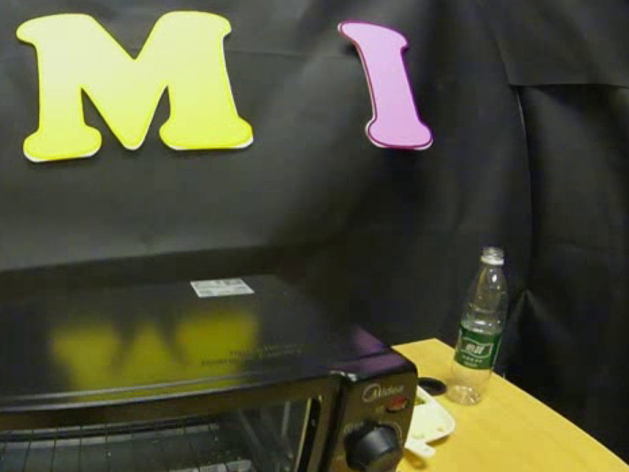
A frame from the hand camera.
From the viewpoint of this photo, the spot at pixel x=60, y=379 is 16.1 cm away.
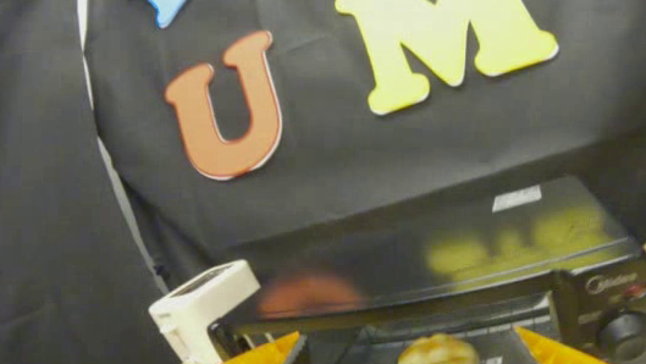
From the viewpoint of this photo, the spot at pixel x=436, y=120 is 66.4 cm away.
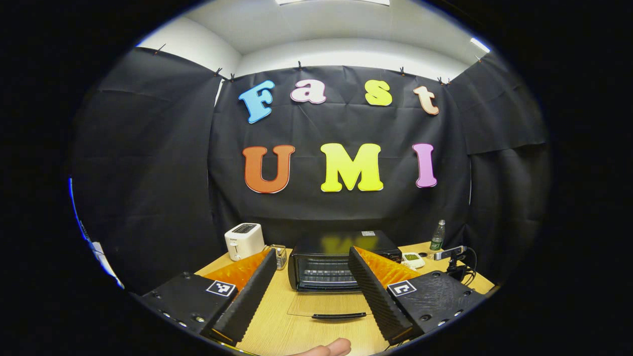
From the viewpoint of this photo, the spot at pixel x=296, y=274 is 36.8 cm away.
